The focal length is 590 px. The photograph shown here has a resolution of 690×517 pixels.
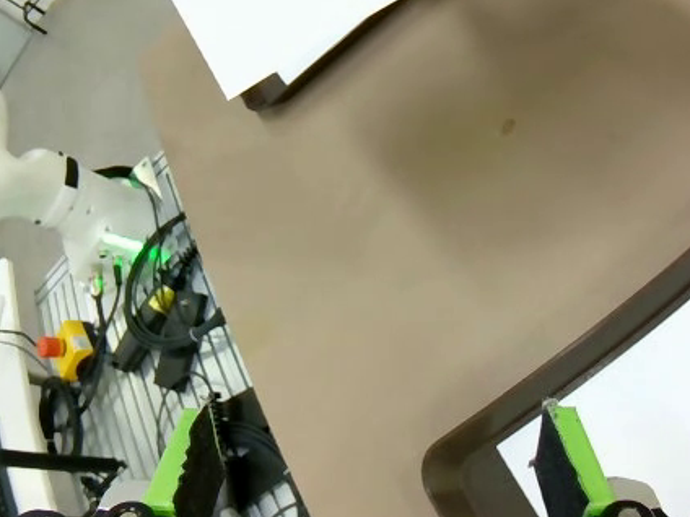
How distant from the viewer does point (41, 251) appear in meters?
2.537

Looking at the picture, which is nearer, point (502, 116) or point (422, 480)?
point (422, 480)

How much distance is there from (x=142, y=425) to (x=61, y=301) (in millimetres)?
357

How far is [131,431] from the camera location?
86.9 centimetres

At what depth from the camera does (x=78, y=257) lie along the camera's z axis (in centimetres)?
92.1

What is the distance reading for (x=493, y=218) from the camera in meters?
0.503

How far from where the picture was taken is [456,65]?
1.879 feet

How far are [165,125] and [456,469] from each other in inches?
24.59

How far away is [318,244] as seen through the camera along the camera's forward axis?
60.0cm

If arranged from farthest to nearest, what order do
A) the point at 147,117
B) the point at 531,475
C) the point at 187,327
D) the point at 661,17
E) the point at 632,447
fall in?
1. the point at 147,117
2. the point at 187,327
3. the point at 661,17
4. the point at 531,475
5. the point at 632,447

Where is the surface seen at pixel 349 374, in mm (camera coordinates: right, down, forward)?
(3, 107, 536)

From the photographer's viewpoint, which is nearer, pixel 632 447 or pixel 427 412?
pixel 632 447

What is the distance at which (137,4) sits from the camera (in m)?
2.806

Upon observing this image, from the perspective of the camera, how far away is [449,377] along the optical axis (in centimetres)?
48.2

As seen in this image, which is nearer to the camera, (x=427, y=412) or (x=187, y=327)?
(x=427, y=412)

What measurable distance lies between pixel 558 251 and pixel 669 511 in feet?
0.746

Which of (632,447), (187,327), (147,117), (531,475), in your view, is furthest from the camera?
(147,117)

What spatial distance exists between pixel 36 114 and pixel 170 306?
2.881m

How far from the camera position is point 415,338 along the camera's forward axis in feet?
1.674

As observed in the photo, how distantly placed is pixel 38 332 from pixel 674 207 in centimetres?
112.8

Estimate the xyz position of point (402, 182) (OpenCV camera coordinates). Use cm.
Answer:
(5.6, -7.3, 56.6)

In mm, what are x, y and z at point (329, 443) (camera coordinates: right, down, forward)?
(-15, 170, 525)

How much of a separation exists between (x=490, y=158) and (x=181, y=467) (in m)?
0.462
